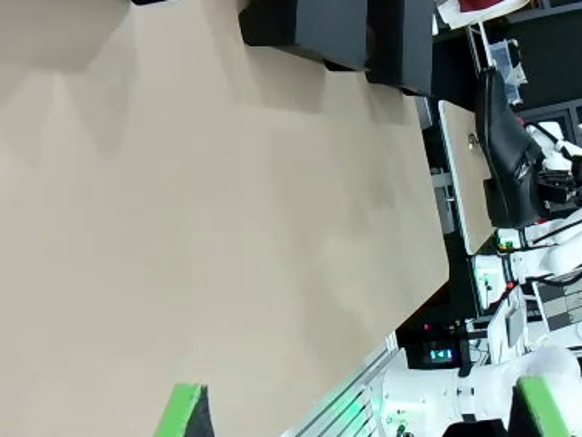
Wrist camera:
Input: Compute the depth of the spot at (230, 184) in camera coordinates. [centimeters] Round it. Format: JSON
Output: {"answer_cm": 53}
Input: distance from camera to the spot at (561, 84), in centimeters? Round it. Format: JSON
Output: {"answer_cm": 420}
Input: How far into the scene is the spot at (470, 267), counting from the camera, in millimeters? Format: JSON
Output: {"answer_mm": 2043}
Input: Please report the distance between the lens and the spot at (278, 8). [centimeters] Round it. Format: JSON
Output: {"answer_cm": 58}
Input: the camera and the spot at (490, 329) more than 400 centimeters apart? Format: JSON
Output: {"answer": false}
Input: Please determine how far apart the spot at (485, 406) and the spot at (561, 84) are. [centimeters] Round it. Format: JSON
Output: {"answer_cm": 404}
